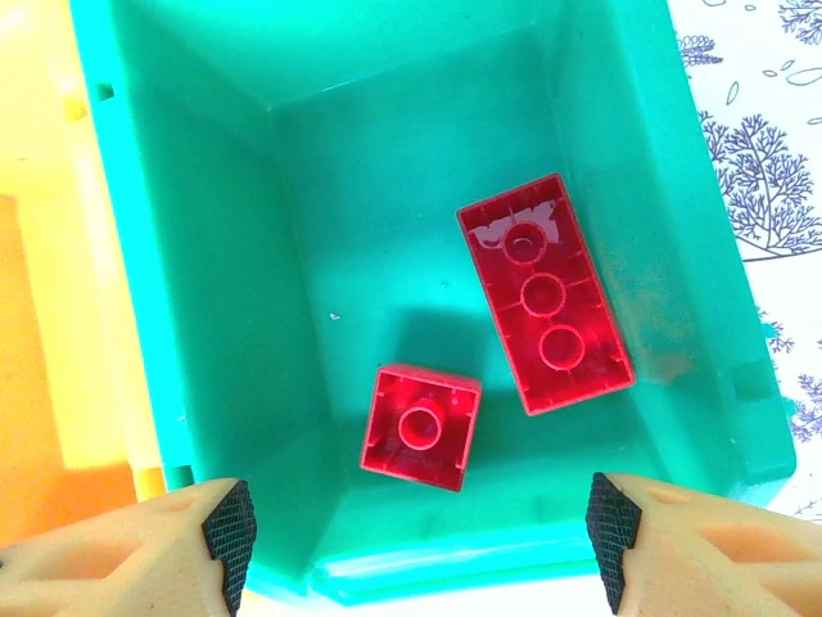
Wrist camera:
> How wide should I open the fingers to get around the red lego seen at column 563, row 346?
3.2 cm or so.
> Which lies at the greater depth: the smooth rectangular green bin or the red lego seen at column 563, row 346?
That would be the smooth rectangular green bin.
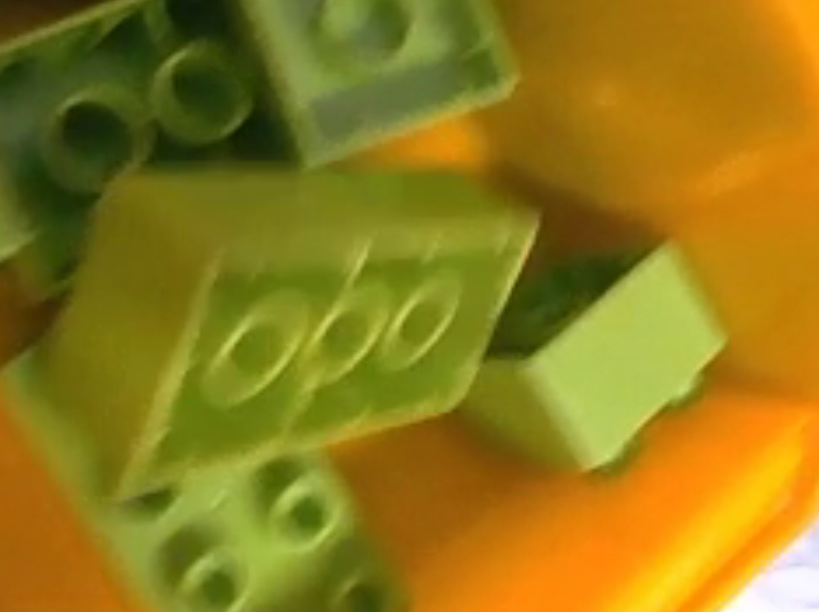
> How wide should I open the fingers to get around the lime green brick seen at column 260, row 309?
3.6 cm or so.
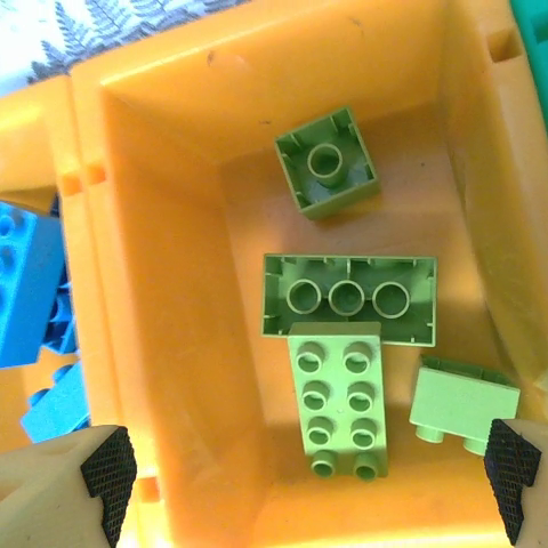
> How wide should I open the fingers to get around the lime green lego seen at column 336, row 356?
2.9 cm or so.
